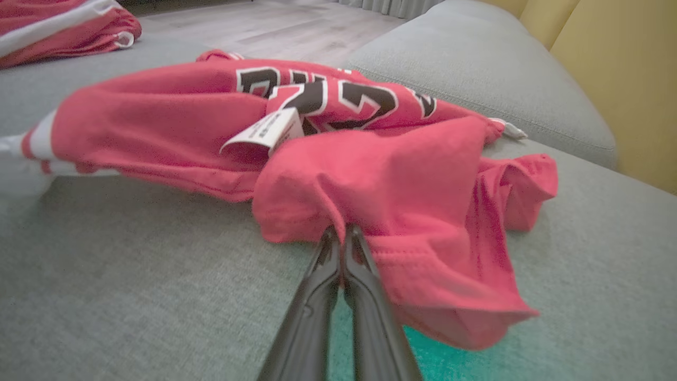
Query: Tell me the distance from the viewpoint to the surface at (457, 180). Roughly is fine. Tell me briefly.
Result: It's about 113 millimetres away.
Query: In this picture, how far from the camera is the surface at (105, 186)? Roughly is fine. Tell me briefly.
Result: 138 millimetres.
Query: What's the range from the camera to the surface at (358, 153)? Roughly is fine. Tell me briefly.
Result: I'd say 113 millimetres.
